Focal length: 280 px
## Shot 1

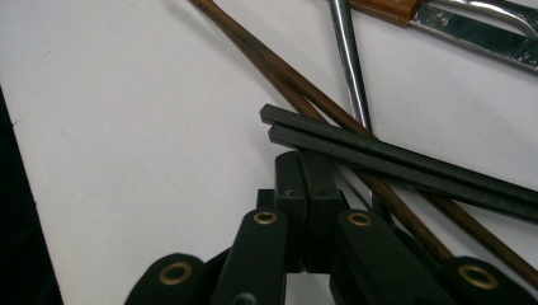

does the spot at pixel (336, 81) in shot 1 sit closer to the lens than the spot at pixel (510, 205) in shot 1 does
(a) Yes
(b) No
(b) No
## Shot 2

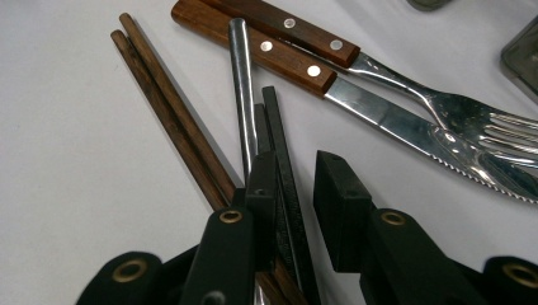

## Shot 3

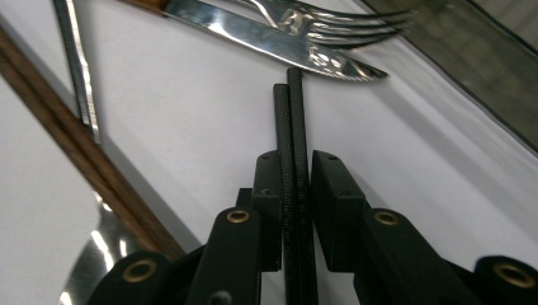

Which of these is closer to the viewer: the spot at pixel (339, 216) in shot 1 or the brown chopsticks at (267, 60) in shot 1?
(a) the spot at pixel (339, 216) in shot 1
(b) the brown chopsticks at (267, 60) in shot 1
(a) the spot at pixel (339, 216) in shot 1
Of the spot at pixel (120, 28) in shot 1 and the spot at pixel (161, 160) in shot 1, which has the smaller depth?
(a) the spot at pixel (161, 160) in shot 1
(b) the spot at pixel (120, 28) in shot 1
(a) the spot at pixel (161, 160) in shot 1
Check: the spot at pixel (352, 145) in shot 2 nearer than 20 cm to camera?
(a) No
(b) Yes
(b) Yes
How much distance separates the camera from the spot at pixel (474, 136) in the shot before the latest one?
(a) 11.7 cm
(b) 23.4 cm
(a) 11.7 cm
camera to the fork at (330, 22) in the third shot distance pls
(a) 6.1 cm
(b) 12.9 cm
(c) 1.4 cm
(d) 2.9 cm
(b) 12.9 cm
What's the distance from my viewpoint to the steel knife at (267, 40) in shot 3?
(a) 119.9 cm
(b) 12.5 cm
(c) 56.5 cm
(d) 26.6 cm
(b) 12.5 cm
